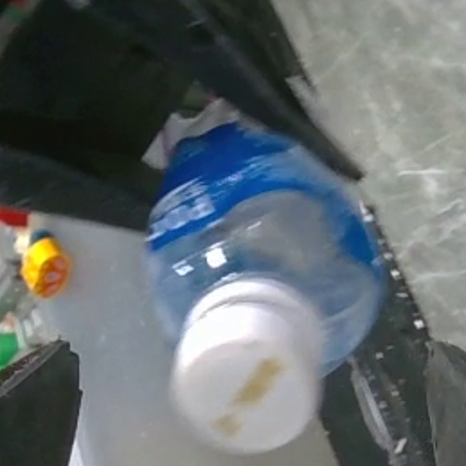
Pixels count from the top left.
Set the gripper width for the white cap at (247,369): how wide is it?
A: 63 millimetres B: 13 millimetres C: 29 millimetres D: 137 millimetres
C: 29 millimetres
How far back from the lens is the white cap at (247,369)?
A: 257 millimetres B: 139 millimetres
B: 139 millimetres
